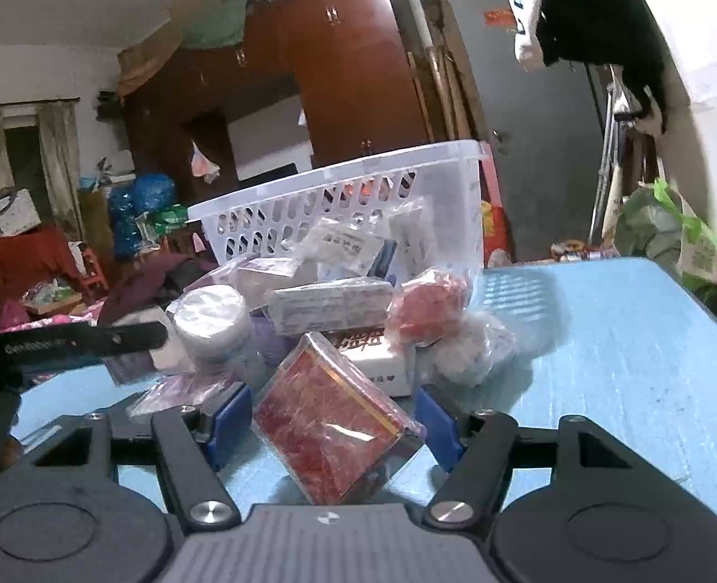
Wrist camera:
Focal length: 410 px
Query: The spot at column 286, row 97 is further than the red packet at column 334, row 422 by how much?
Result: About 2.95m further away.
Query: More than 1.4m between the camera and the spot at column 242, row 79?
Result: yes
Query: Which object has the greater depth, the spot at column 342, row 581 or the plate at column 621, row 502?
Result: I can't answer that: there isn't a plate in the photo.
